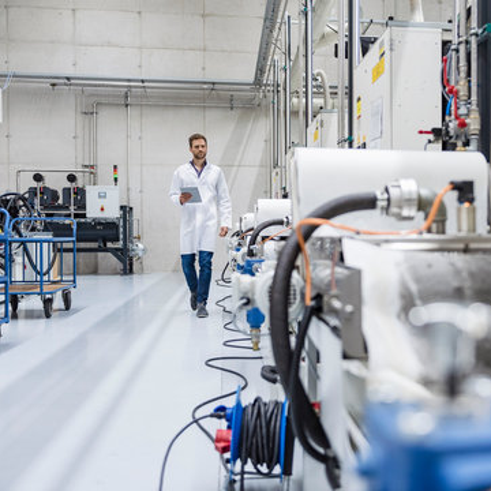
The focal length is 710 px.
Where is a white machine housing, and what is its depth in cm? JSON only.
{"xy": [378, 173], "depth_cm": 284.1}
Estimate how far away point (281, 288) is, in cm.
203.7
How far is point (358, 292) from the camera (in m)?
1.792
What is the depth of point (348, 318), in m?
1.803
